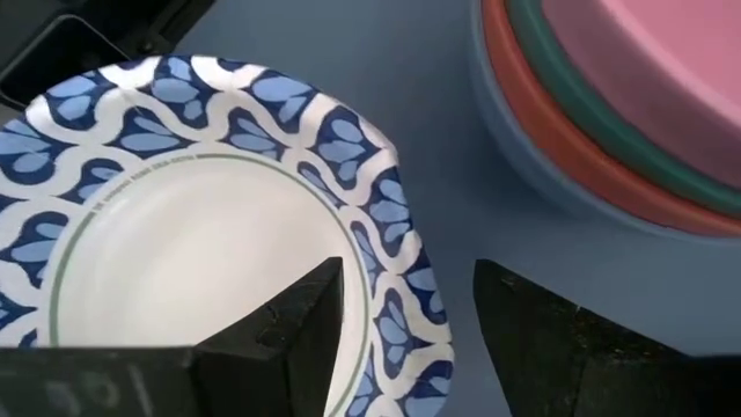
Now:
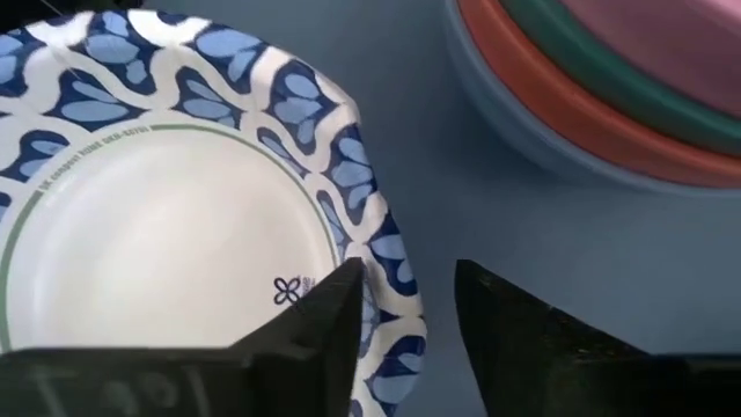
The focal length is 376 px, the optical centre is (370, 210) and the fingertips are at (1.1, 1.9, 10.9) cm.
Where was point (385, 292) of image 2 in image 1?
[419, 320]
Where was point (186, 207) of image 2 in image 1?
[229, 232]
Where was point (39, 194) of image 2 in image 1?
[93, 214]
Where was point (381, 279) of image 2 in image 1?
[415, 308]
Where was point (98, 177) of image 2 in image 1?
[146, 200]
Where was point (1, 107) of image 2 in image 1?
[70, 139]
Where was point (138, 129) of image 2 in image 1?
[185, 157]
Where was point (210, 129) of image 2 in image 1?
[251, 159]
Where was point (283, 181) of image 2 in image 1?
[317, 209]
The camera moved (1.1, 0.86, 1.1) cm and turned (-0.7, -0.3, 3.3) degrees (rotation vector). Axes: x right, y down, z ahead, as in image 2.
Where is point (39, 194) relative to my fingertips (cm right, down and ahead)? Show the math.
Same point in image 1: (93, 214)
Lens distortion: small
Corrected for the turn = (93, 214) rotated by (0.7, 0.3, -3.3) degrees = (97, 225)
Disparity in x = 97 - 39 = 58 px
Pixels from centre = 97 - 370 = -273 px
Depth = (focal length * move right - pixels from centre * move ahead) / disparity = (376 * 1.1 - (-273) * 1.1) / 58 = (413.6 - (-300.3)) / 58 = 713.9 / 58 = 12.3 cm
Right of the camera ≈ -11.0 cm
Down from the camera ≈ -0.5 cm
From the fingertips = (right, down, depth) - fingertips = (-11.0, -0.5, 12.3) - (1.1, 1.9, 10.9) = (-12.1, -2.4, 1.4) cm
Would the fingertips close on that exact spot? no
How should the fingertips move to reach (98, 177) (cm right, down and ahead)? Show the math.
Same point in image 1: (146, 200)
Lens distortion: small
Corrected for the turn = (146, 200) rotated by (0.7, 0.3, -3.3) degrees = (148, 208)
Disparity in x = 148 - 98 = 50 px
Pixels from centre = 148 - 370 = -222 px
Depth = (focal length * move right - pixels from centre * move ahead) / disparity = (376 * 1.1 - (-222) * 1.1) / 50 = (413.6 - (-244.2)) / 50 = 657.8 / 50 = 13.2 cm
Right of the camera ≈ -9.7 cm
Down from the camera ≈ -1.1 cm
From the fingertips = (right, down, depth) - fingertips = (-9.7, -1.1, 13.2) - (1.1, 1.9, 10.9) = (-10.8, -3.0, 2.3) cm
Would the fingertips close on that exact spot? no
